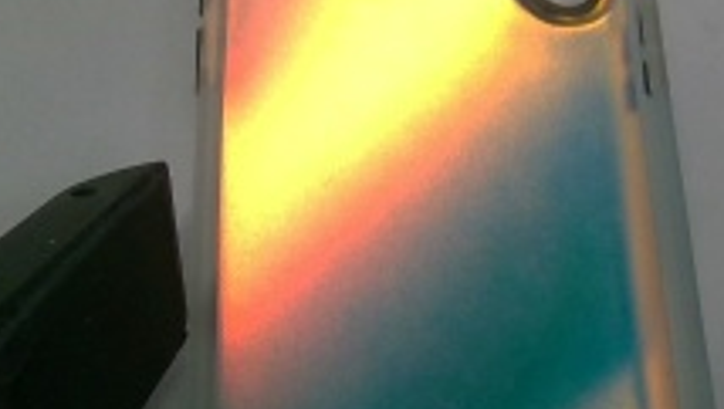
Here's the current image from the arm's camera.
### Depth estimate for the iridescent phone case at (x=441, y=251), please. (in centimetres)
11.3

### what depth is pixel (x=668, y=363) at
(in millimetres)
113

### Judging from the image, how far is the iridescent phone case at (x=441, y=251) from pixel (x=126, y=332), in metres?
0.051

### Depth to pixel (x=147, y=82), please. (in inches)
4.5

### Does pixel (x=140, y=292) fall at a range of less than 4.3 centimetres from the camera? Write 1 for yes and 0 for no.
0

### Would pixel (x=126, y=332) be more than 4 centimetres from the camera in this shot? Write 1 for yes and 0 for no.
1

